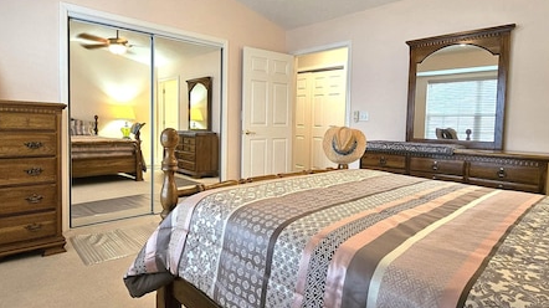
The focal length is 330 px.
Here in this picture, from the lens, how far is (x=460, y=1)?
3449mm

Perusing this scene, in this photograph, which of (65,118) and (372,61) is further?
(372,61)

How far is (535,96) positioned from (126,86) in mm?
3937

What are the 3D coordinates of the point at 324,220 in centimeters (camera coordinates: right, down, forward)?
(16, 22, 116)

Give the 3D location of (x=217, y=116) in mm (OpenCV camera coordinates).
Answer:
(-756, -502, 4230)

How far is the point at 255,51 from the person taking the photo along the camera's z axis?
14.1ft

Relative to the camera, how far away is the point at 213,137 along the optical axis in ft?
14.1

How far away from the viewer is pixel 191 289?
4.69 feet

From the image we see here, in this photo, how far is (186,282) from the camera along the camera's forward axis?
145 centimetres

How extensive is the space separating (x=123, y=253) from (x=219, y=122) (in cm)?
211

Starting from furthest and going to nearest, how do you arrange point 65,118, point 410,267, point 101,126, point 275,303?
point 101,126 → point 65,118 → point 275,303 → point 410,267

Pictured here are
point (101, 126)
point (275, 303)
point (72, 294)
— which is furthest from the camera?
point (101, 126)

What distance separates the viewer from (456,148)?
3269 millimetres

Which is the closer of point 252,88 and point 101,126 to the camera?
point 101,126

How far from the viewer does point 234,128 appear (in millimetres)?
4315

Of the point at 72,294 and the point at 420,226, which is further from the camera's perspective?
the point at 72,294

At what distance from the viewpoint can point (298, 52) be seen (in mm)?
4770

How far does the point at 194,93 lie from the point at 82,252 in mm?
2301

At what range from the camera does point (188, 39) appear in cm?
368

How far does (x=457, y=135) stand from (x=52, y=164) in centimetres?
375

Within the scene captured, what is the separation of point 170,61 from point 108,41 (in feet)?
2.37

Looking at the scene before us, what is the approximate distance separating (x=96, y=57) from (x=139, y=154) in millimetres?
1159

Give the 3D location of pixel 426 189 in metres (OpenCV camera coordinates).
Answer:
(0.76, 0.17, 1.79)
